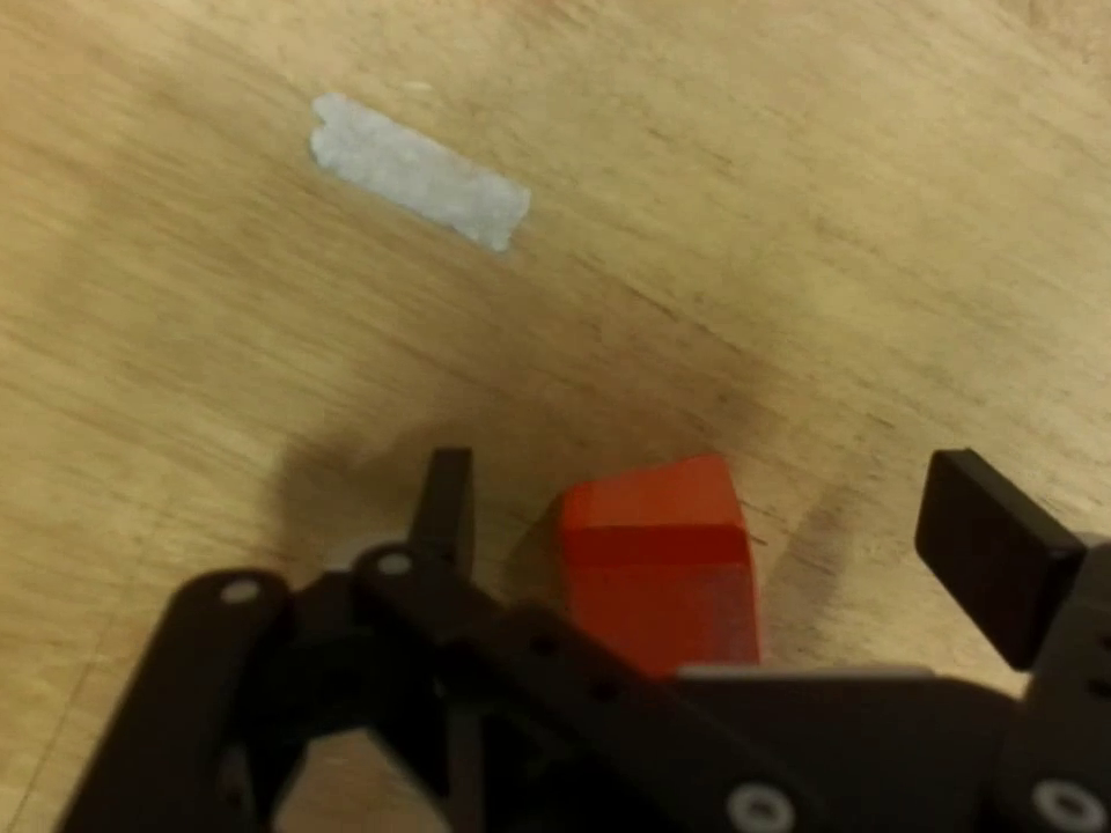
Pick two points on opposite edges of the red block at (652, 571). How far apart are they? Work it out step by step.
Physical size ≈ 3.3 cm
Edges: (562, 586), (750, 556)
Apparent size = √((750 - 562)² + (586 - 556)²) = 190 px
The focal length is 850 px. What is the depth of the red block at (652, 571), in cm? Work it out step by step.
Distance = focal length × physical size / apparent size = 850 × 3.3 / 190 = 14.8 cm
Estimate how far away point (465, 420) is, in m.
0.168
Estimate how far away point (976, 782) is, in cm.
8.0
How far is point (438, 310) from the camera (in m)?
0.163
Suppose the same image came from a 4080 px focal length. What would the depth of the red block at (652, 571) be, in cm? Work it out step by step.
Distance = focal length × physical size / apparent size = 4080 × 3.3 / 190 = 70.9 cm
